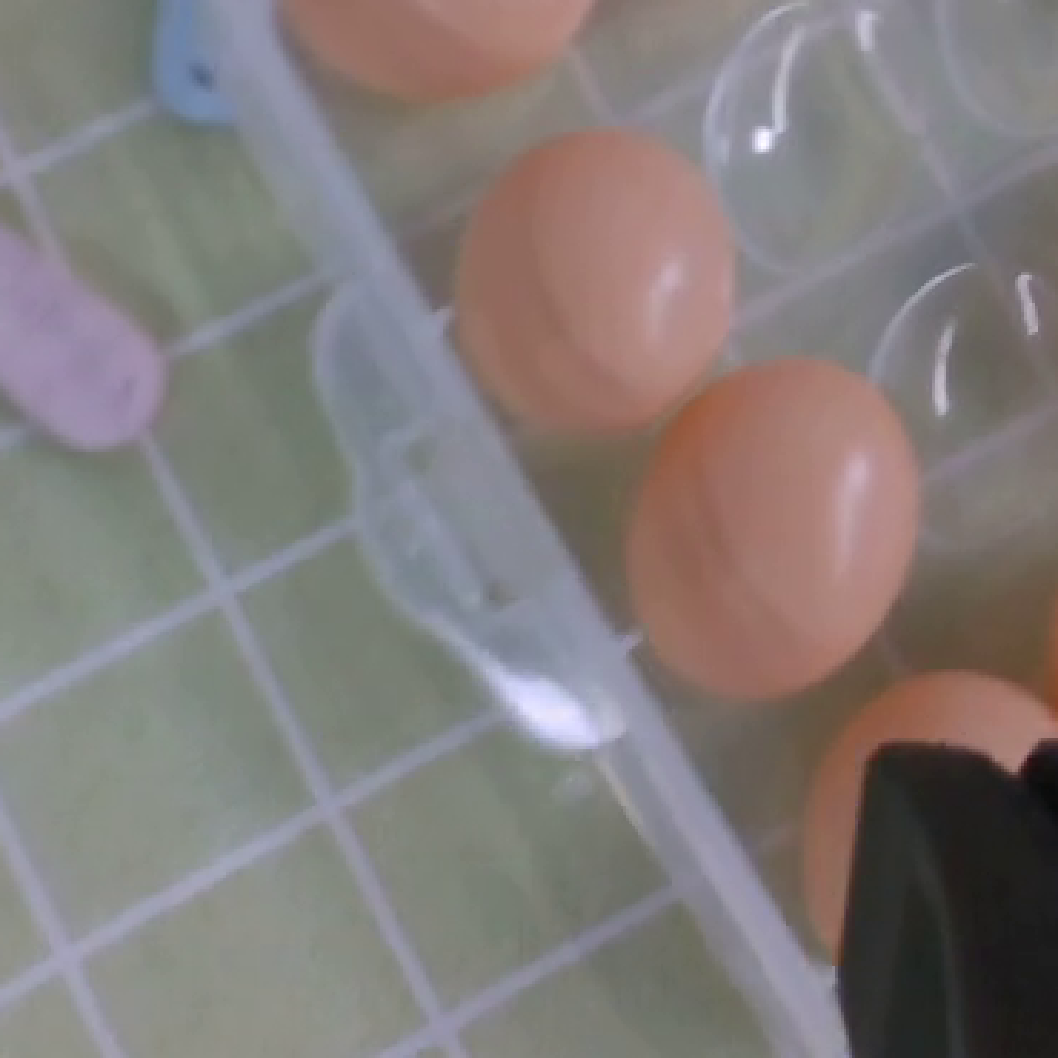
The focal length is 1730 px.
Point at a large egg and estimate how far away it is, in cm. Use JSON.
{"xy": [596, 255], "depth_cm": 25.4}
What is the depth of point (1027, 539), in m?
0.295
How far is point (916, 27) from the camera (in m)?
0.307
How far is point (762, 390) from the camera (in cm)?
25.8
